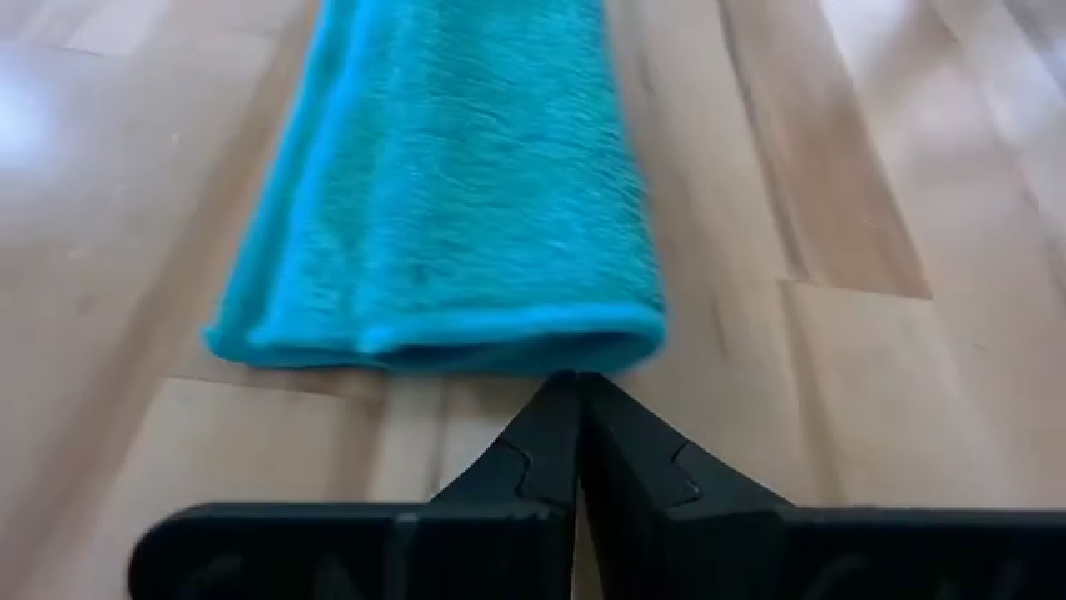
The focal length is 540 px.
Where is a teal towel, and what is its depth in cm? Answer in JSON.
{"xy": [445, 252], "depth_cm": 10.2}
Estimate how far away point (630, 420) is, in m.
0.080
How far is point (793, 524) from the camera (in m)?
0.035
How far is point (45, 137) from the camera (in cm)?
13.2
